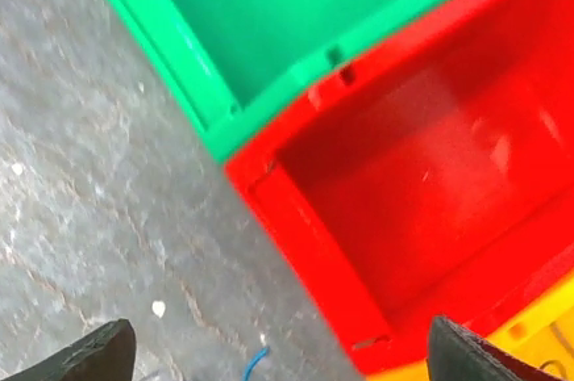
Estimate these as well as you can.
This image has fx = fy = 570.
(1) Should the hand be moved left or right to match up with the green tray located at (x=250, y=20)? Answer in a sentence.
Solution: The green tray located at (x=250, y=20) is positioned to the gripper's left.
(2) How far ahead along the tool axis is the green tray located at (x=250, y=20) from the TCP? Answer in a sentence.
Solution: The fingertips would draw even with the green tray located at (x=250, y=20) after a forward move of 0.203 m.
